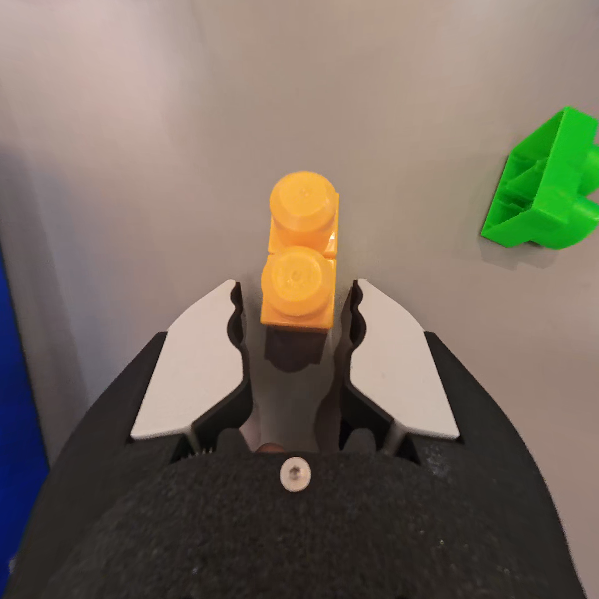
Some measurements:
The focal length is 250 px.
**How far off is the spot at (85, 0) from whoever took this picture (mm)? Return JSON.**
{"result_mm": 201}

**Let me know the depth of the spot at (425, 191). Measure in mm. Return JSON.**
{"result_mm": 158}

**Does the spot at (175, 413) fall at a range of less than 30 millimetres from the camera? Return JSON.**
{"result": false}

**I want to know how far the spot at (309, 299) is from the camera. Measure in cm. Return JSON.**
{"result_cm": 9.0}

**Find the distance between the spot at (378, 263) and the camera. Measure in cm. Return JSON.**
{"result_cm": 15.0}

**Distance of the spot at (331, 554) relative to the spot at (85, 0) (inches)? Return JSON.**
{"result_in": 14.5}

